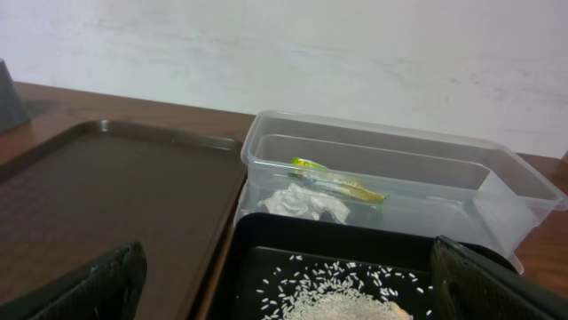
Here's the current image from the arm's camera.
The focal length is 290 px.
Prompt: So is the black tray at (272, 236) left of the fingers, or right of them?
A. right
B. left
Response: B

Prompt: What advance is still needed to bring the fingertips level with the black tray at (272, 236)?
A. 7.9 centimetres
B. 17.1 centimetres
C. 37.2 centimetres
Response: B

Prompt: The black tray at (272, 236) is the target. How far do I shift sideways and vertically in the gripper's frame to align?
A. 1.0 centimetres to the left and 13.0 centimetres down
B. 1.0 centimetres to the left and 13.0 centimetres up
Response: A

